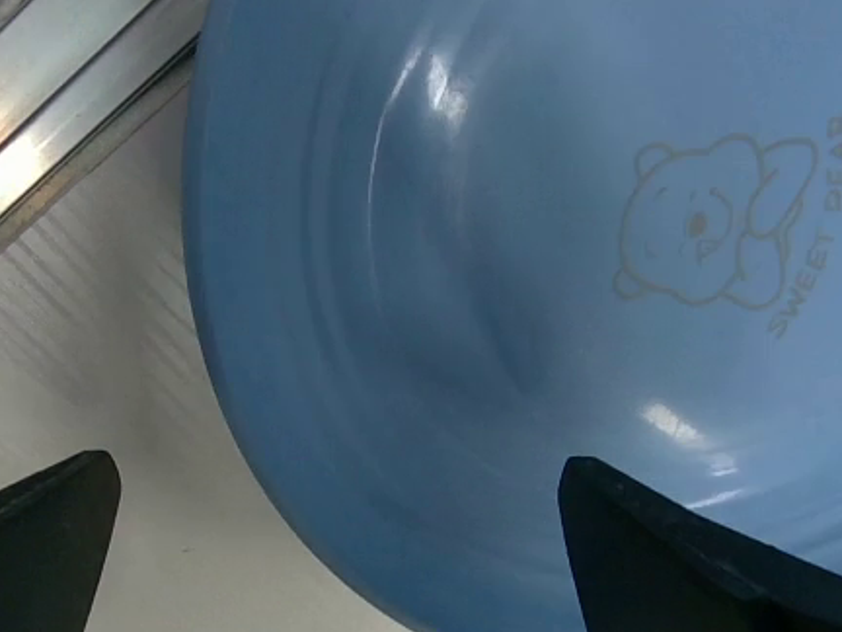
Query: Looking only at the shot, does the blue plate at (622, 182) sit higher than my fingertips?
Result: Yes.
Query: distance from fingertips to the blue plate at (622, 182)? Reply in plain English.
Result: The gap is 3.1 in.
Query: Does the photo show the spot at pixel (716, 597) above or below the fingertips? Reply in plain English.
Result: The spot at pixel (716, 597) appears below the fingertips in the photo.
